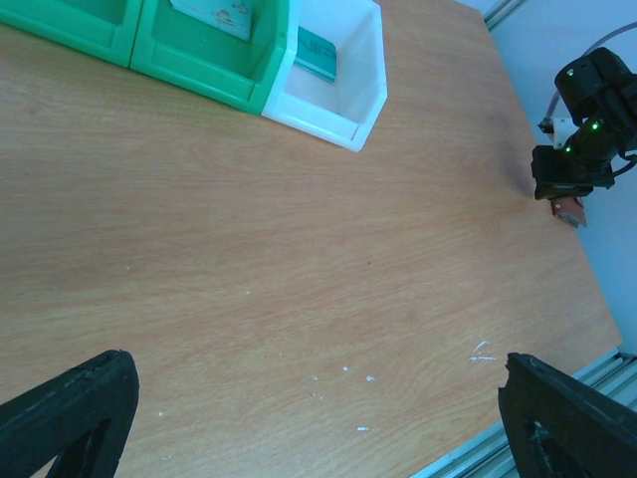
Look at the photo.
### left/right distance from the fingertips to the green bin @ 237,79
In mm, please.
For the green bin @ 237,79: 80 millimetres left.

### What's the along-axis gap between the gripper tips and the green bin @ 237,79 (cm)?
The green bin @ 237,79: 32.5 centimetres.

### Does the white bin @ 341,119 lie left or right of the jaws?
Right, that's it.

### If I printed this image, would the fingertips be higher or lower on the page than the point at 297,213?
In the image, the fingertips appear lower than the point at 297,213.

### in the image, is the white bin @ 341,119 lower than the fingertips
No.

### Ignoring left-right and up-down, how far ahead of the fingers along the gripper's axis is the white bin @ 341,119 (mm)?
Estimated 363 millimetres.

